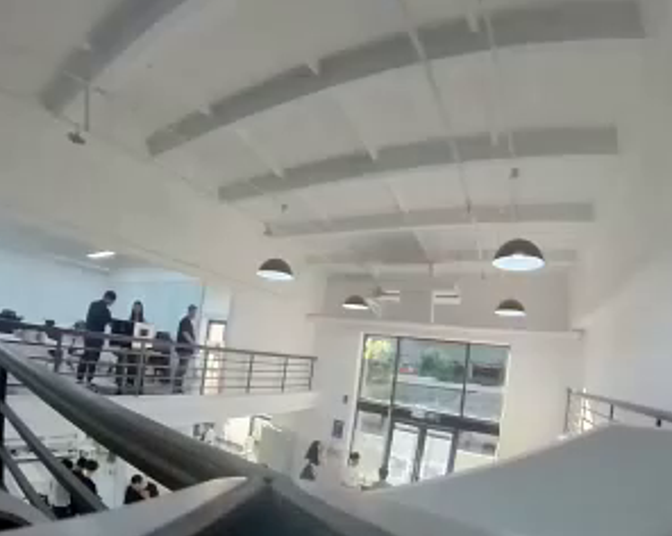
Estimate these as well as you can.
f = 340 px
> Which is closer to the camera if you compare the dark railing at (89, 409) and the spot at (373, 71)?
The dark railing at (89, 409), it seems.
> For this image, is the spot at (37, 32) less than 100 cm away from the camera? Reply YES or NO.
NO
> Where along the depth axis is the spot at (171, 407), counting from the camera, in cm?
I'd estimate 460.7 cm.
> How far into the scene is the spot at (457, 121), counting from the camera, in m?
About 3.713 m.
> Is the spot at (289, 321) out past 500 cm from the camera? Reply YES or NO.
YES
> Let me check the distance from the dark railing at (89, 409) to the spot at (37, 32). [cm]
approx 379.1 cm
